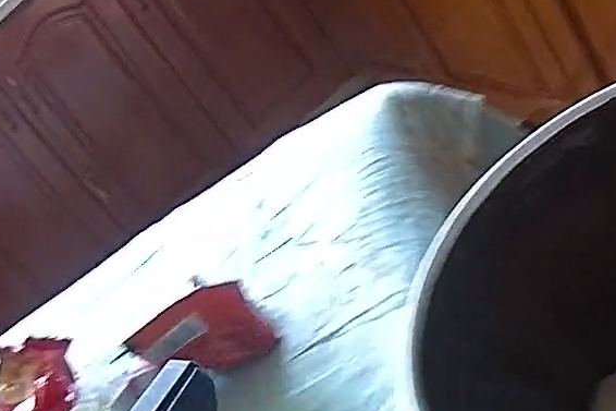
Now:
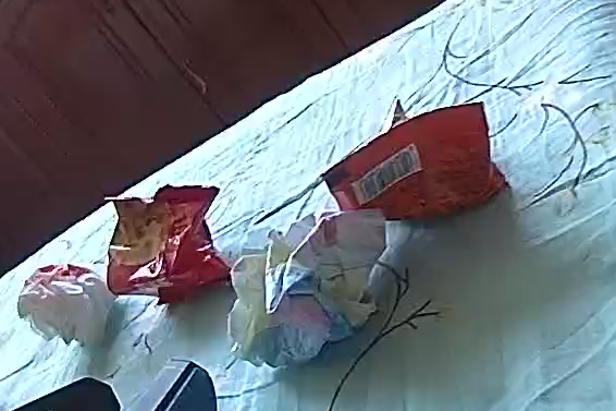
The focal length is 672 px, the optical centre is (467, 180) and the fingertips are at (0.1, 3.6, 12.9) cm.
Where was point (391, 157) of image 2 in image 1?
[178, 325]
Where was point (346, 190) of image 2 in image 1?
[142, 354]
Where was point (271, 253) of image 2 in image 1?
[96, 403]
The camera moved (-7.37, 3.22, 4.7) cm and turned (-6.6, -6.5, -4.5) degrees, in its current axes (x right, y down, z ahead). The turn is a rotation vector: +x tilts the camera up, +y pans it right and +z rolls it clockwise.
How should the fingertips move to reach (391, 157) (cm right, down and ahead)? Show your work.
In image 1: (178, 325)
Lens distortion: too large to triangulate
Estimated depth ≈ 25.1 cm
Right of the camera = (x − centre x) × depth ÷ focal length = (391 − 467) × 25.1 ÷ 672 = -2.8 cm
Down from the camera = (y − centre y) × depth ÷ focal length = (157 − 180) × 25.1 ÷ 672 = -0.9 cm
From the fingertips = (right, down, depth) − fingertips = (-2.8, -0.9, 25.1) − (0.1, 3.6, 12.9) = (-2.9, -4.5, 12.2) cm
Would the fingertips close on that exact spot? no
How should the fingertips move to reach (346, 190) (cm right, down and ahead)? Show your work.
In image 1: (142, 354)
Lens distortion: too large to triangulate
Estimated depth ≈ 24.9 cm
Right of the camera = (x − centre x) × depth ÷ focal length = (346 − 467) × 24.9 ÷ 672 = -4.5 cm
Down from the camera = (y − centre y) × depth ÷ focal length = (190 − 180) × 24.9 ÷ 672 = 0.4 cm
From the fingertips = (right, down, depth) − fingertips = (-4.5, 0.4, 24.9) − (0.1, 3.6, 12.9) = (-4.6, -3.2, 12.0) cm
Would the fingertips close on that exact spot? no
